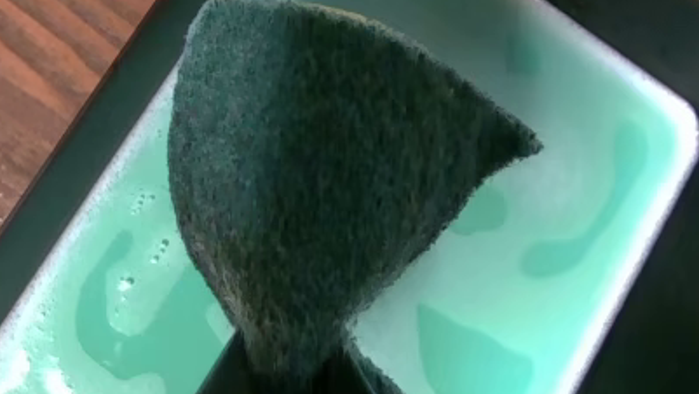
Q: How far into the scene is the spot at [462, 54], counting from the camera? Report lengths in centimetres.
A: It's about 19.8 cm away.
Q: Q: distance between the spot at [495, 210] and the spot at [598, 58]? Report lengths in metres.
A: approx 0.066 m
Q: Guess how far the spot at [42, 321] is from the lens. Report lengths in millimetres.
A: Approximately 165 mm.
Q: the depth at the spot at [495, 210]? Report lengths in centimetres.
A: Estimated at 20.2 cm.
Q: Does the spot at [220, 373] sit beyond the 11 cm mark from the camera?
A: no
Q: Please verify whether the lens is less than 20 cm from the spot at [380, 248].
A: yes
